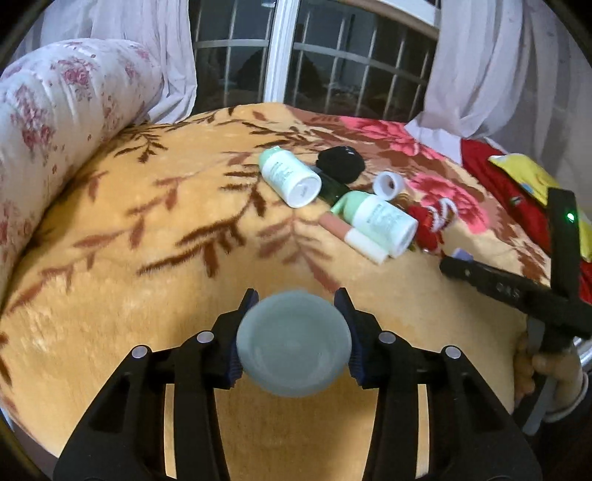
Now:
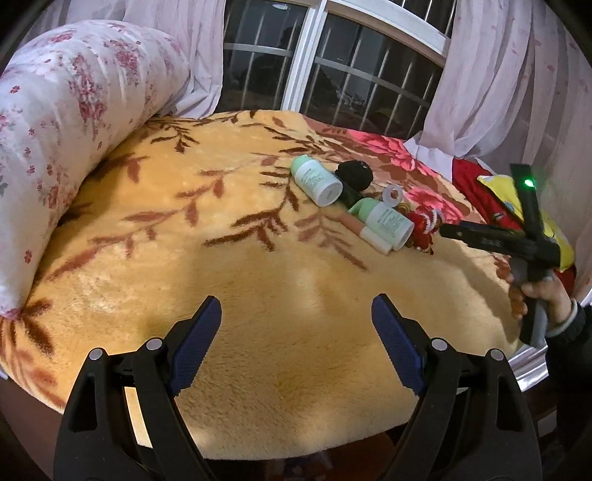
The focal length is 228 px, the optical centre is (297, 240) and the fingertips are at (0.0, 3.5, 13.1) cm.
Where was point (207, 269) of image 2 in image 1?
[130, 308]
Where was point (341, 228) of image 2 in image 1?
[319, 234]
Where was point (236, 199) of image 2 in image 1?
[187, 210]
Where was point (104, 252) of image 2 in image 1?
[48, 285]
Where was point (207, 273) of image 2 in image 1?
[129, 309]
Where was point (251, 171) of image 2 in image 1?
[213, 174]
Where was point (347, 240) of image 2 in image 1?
[326, 250]
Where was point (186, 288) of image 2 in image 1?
[104, 329]
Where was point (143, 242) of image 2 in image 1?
[81, 272]
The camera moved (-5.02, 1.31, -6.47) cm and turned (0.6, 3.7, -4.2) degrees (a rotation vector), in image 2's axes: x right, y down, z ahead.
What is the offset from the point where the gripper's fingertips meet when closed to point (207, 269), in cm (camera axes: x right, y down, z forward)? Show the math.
Match in image 1: (130, 308)
Lens distortion: too large to triangulate
Estimated depth ≈ 17.7 cm
Right of the camera ≈ -7.5 cm
Down from the camera ≈ 2.4 cm
Offset = (right, down, depth) − fingertips = (-7.5, 2.4, 17.7) − (0.0, 3.5, 13.1) = (-7.5, -1.1, 4.6) cm
Between the fingers? no
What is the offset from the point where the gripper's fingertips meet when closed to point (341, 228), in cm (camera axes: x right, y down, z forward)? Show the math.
Match in image 1: (319, 234)
Lens distortion: small
Corrected for the turn = (319, 234) rotated by (-0.6, -3.7, 4.2) degrees = (305, 237)
Disparity in x = 305 − 341 = -36 px
Pixels from centre = 305 − 297 = 8 px
Depth = (focal length × move right − pixels from centre × move ahead) / disparity = (228 × (-5.02) − 8 × (-6.47)) / (-36) = (-1144.56 − (-51.76)) / (-36) = -1092.8 / (-36) = 30.4 cm
Right of the camera = (x − centre x) × depth / focal length = (341 − 297) × 30.4 / 228 = 5.9 cm
Down from the camera = (y − centre y) × depth / focal length = (228 − 240) × 30.4 / 228 = -1.6 cm
Offset = (right, down, depth) − fingertips = (5.9, -1.6, 30.4) − (0.0, 3.5, 13.1) = (5.9, -5.1, 17.3) cm
Between the fingers? no
